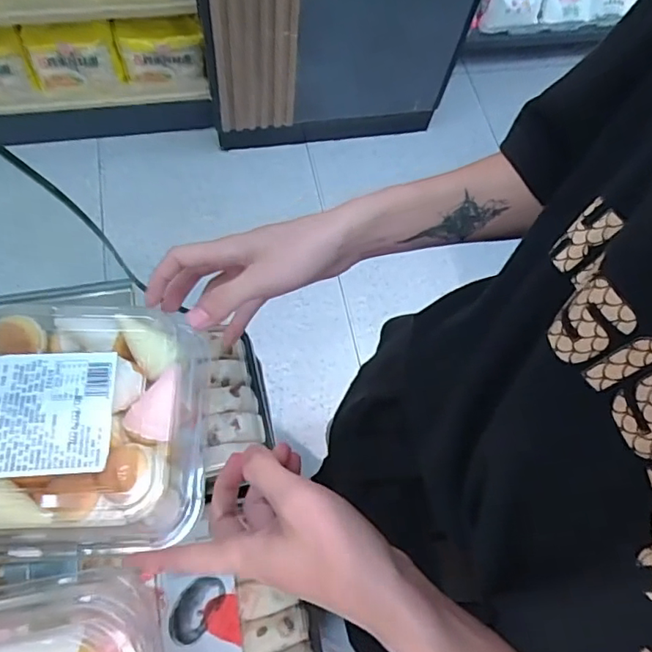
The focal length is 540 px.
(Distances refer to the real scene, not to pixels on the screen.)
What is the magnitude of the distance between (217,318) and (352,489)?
0.172m

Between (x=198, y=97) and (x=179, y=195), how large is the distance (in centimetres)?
27.7

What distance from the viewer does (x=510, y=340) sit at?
0.288 metres

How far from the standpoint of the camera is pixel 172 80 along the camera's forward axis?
55.16 inches

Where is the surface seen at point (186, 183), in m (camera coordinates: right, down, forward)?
(-0.378, -0.387, 1.441)

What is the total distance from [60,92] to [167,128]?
0.278 m

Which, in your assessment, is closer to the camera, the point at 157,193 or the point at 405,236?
the point at 405,236

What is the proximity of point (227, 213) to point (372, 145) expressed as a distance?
1.576 feet

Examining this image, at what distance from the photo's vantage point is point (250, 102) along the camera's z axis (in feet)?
4.576

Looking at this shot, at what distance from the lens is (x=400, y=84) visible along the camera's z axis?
1465 millimetres

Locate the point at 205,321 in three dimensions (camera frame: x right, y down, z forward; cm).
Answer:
(-7.5, -0.3, 33.4)

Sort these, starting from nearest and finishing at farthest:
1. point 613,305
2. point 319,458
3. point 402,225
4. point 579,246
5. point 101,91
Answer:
point 613,305
point 579,246
point 402,225
point 319,458
point 101,91

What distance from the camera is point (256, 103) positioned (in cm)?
140.2

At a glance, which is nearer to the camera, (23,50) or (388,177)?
(23,50)

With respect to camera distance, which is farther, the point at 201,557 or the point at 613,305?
the point at 201,557

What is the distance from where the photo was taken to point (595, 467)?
0.230 metres

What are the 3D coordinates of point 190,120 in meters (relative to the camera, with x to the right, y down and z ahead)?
(-0.383, -0.584, 1.501)

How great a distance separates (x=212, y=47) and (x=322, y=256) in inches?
48.45

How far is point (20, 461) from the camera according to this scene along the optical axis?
0.987 ft

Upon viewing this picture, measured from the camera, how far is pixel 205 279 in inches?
16.43

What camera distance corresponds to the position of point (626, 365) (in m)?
0.222

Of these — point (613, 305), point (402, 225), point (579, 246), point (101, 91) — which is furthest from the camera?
point (101, 91)

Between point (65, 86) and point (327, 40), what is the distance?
676 mm
